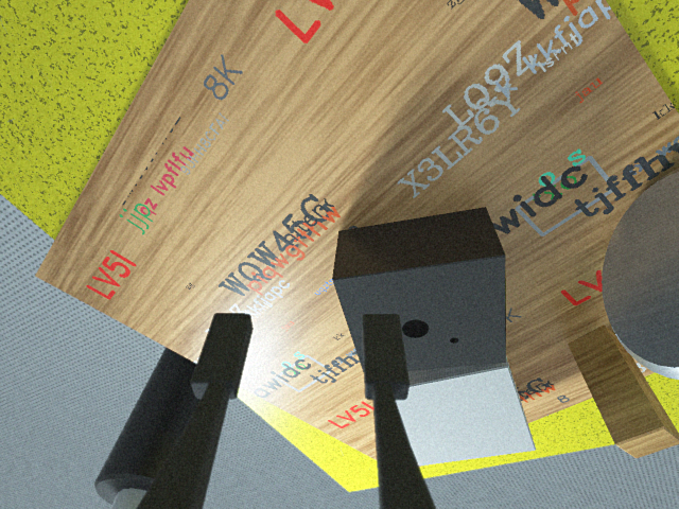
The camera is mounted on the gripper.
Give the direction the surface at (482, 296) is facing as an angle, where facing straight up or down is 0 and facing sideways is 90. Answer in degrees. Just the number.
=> 0
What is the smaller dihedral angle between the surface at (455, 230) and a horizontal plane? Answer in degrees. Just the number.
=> 90
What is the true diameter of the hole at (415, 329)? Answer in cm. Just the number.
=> 1.3
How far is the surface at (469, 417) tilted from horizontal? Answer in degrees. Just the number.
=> 0
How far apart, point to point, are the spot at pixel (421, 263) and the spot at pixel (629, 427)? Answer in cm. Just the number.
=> 13.4
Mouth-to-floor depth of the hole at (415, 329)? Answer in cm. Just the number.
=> 0.7
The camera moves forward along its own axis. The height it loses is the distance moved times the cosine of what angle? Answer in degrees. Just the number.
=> 38
